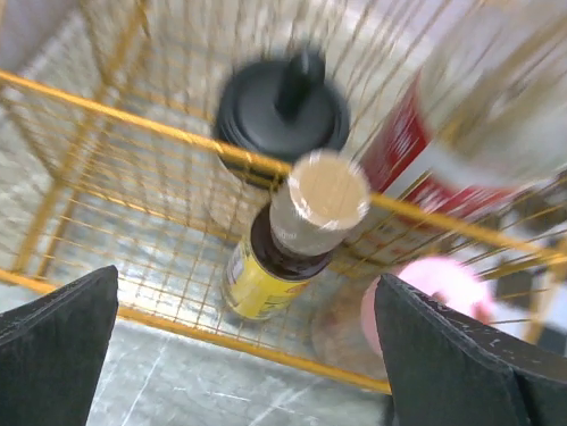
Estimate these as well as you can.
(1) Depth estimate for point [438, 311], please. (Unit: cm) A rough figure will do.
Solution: 11 cm
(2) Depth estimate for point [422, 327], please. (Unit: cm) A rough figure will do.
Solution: 11 cm
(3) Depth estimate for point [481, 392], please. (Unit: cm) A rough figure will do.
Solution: 8 cm
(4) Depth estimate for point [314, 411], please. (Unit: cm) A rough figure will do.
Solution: 30 cm
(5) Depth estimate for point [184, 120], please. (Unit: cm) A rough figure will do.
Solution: 35 cm
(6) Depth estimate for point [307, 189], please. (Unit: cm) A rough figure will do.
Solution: 14 cm
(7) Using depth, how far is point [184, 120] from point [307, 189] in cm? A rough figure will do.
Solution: 23 cm
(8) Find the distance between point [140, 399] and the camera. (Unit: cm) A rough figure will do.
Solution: 28 cm
